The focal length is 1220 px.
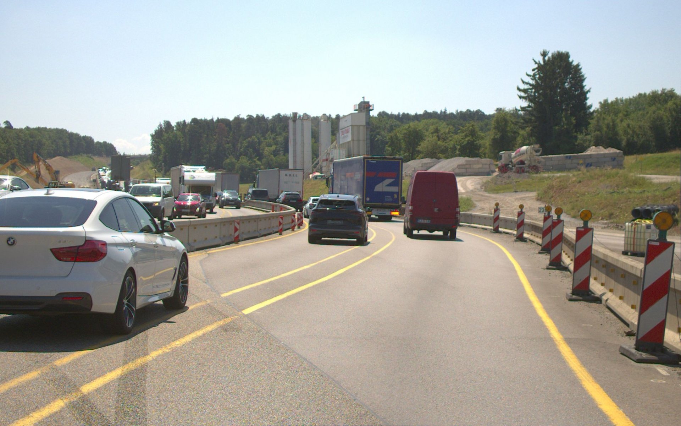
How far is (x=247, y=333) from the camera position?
1284 cm

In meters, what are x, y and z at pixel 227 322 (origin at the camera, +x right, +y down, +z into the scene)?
(-1.28, 1.30, 14.05)

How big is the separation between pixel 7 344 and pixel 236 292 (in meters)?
6.66

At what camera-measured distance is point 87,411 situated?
27.0ft

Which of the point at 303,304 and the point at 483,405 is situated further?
the point at 303,304

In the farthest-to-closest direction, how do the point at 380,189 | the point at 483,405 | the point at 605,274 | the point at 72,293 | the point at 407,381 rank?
the point at 380,189, the point at 605,274, the point at 72,293, the point at 407,381, the point at 483,405

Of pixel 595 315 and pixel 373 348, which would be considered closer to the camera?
pixel 373 348

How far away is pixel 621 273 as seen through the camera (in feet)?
60.0

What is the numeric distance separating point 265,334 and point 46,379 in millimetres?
3433

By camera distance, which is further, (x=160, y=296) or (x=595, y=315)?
(x=595, y=315)

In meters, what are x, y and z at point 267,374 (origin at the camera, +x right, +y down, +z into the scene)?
(-0.59, 1.37, 10.09)

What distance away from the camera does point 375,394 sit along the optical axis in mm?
9131

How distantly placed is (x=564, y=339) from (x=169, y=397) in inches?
241

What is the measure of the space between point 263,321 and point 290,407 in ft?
18.5

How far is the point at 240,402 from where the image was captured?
875 centimetres

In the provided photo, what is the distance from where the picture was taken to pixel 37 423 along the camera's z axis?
7.79 m

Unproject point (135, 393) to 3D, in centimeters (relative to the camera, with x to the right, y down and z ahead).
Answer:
(-152, 137, 910)

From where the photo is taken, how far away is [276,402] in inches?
345

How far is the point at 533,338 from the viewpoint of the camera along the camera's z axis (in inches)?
539

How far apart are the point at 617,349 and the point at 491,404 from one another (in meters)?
4.13

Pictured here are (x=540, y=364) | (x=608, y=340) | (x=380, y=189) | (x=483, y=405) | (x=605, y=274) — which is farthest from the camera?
(x=380, y=189)

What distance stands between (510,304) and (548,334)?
3846 mm

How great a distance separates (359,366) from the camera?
35.6ft
